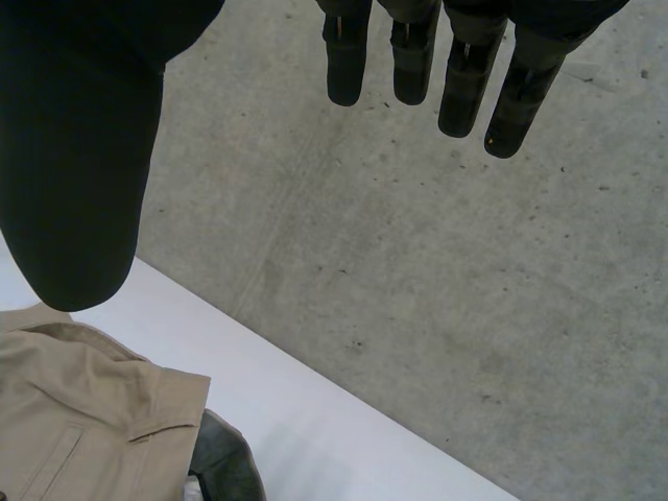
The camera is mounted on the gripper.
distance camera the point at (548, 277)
57.5 cm
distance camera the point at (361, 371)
65.6 cm
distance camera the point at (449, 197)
60.5 cm
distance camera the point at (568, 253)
56.7 cm
